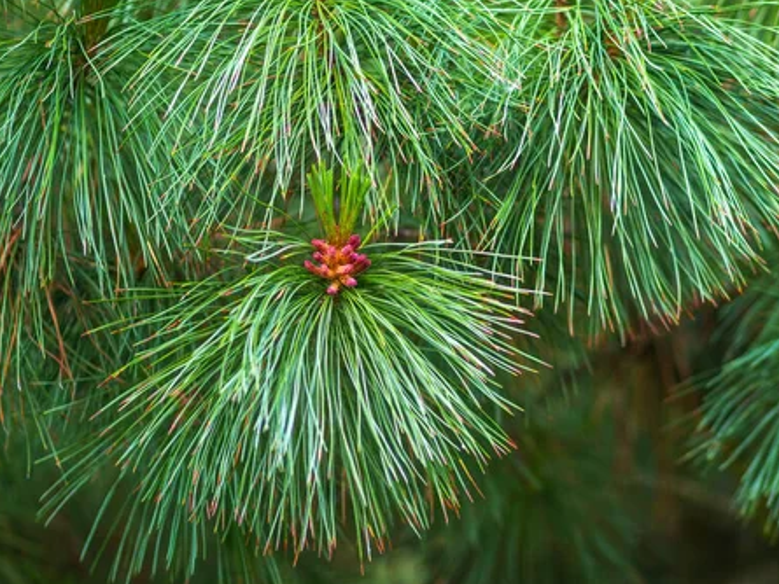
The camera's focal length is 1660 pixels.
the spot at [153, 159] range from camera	65.2 cm
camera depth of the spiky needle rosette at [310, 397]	60.0 cm
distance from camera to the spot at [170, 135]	66.1 cm
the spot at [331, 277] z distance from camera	62.1 cm
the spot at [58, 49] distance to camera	65.6 cm
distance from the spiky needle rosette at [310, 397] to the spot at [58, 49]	17.9 cm
